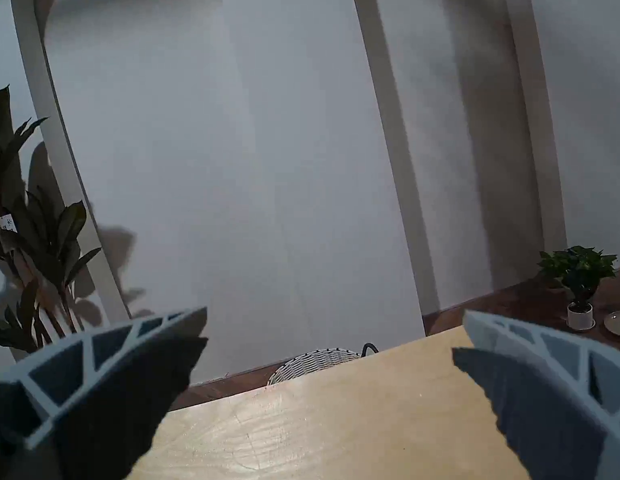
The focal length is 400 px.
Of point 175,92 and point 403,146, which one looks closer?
point 175,92

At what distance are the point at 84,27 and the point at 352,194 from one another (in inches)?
52.21

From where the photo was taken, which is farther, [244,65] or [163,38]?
[163,38]

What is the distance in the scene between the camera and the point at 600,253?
161.5 centimetres

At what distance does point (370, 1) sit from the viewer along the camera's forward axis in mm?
1586

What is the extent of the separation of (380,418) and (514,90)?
72.96 inches

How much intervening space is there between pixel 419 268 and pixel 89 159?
159.0 centimetres

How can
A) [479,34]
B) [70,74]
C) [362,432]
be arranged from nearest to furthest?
[362,432] < [70,74] < [479,34]

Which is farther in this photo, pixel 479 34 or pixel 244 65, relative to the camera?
pixel 479 34

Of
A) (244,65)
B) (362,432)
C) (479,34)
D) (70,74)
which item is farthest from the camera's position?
(479,34)

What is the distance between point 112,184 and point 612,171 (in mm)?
2322

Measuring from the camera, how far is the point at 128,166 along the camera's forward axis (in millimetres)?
1660

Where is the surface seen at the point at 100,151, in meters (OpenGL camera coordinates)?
(-0.899, 0.369, -1.632)

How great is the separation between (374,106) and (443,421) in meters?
1.339

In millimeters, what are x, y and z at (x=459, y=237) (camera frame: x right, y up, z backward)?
(738, 0, -1901)

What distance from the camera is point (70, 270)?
4.897 feet

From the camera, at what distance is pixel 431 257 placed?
1909 millimetres

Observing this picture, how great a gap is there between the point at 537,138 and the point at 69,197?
2093mm

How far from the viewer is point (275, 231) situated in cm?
178.7

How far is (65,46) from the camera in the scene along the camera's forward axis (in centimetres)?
150.2

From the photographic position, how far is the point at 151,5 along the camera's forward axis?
149.8cm

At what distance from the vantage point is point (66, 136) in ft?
5.193

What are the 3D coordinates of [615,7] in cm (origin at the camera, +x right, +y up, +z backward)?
(144.3, 108.3, -149.2)
